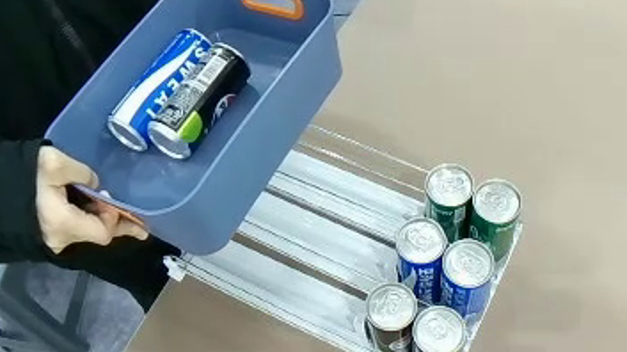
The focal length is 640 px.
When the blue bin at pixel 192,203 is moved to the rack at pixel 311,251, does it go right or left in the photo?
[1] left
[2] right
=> 2
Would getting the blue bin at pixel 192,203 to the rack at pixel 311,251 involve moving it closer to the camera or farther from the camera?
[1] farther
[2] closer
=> 1
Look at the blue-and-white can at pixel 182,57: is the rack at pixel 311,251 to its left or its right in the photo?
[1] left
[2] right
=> 2
